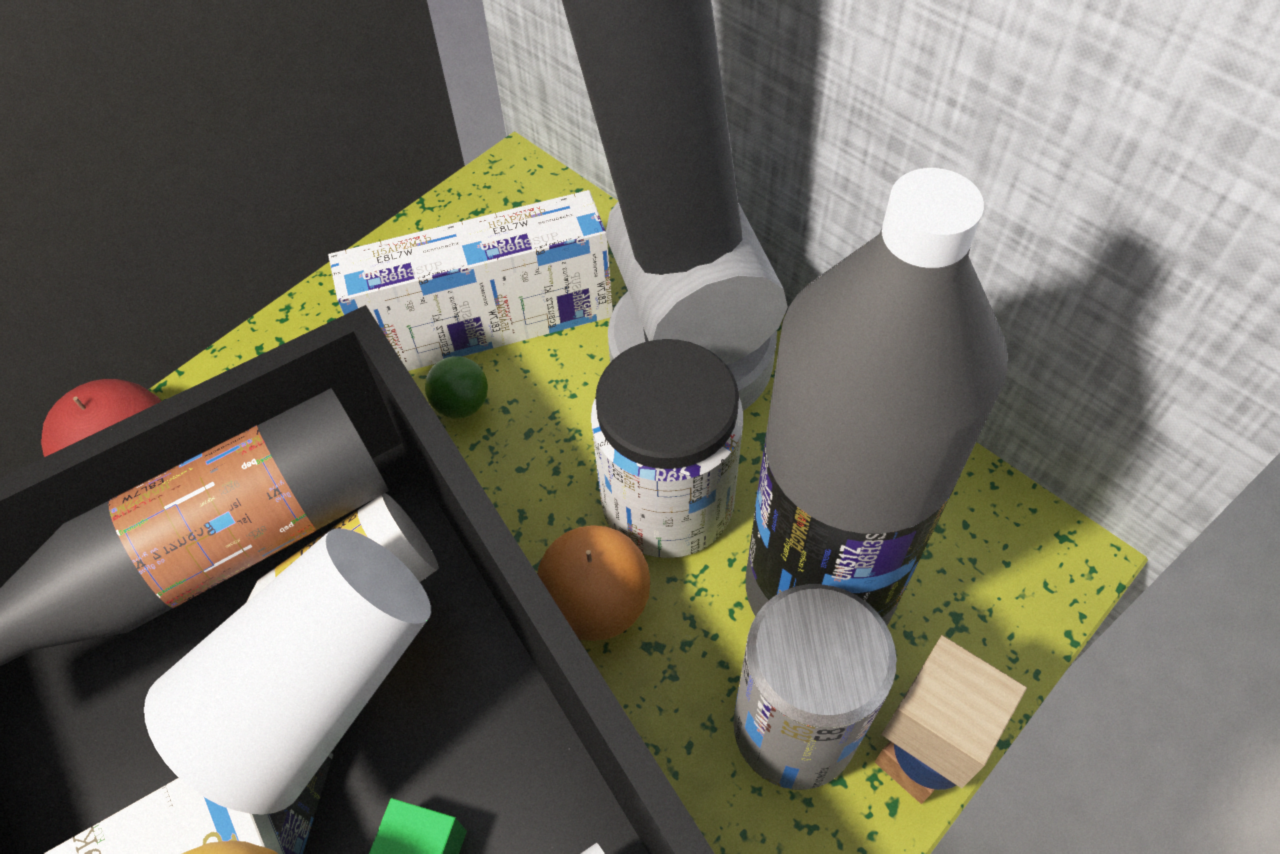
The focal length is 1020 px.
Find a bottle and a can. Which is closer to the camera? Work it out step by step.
Bottle: pixel (877, 402), depth ≈ 37.2 cm
Can: pixel (811, 684), depth ≈ 44.2 cm
Depths: 37.2 < 44.2
Answer: bottle
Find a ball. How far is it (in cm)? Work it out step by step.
Pixel: (456, 387)
Opposite edges: (456, 356), (456, 418)
Span in pixels = 418 − 356 = 62 px
Real span ≈ 3.9 cm
Distance = focal length × real span / span in pixels = 1020 × 3.9 / 62 = 64.2 cm
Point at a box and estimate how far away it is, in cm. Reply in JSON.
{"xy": [482, 280], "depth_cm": 63.7}
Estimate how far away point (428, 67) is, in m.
0.859
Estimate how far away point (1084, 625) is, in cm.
58.0
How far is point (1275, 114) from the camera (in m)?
0.385
